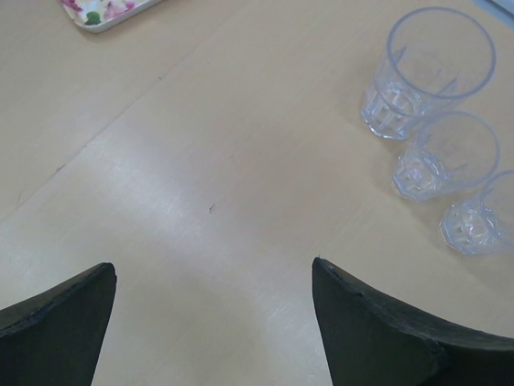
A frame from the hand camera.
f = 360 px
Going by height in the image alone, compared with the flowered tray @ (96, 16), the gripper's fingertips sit lower.
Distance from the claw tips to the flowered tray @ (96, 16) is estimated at 14.8 inches.
